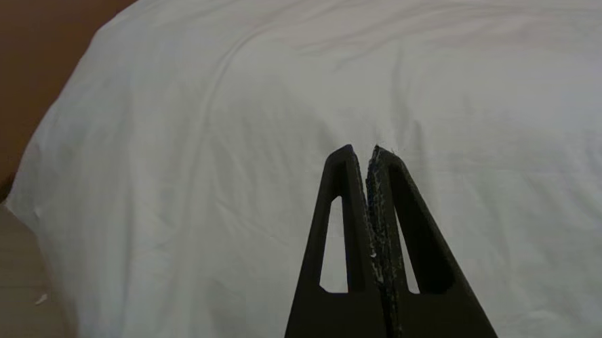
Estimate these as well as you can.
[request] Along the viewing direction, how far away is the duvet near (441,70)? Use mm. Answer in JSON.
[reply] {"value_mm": 500}
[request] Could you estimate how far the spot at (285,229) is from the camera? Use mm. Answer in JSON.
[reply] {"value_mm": 464}
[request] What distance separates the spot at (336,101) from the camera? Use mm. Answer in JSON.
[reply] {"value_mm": 475}
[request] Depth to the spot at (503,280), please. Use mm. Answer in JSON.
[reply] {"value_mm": 452}
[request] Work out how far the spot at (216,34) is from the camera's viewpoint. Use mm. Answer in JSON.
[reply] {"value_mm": 561}
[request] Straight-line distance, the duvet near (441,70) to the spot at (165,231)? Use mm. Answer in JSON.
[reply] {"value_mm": 351}
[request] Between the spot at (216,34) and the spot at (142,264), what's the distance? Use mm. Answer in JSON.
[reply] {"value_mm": 290}
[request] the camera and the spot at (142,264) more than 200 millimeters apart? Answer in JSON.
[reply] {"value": true}
